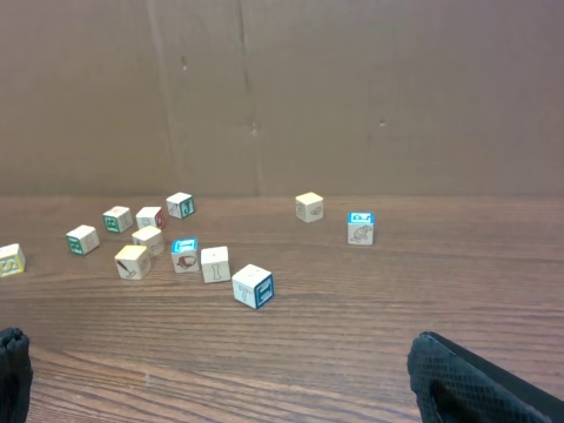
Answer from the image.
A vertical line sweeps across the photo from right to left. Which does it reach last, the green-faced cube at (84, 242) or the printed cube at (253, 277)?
The green-faced cube
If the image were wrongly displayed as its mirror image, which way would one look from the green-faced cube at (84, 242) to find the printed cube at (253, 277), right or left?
Left
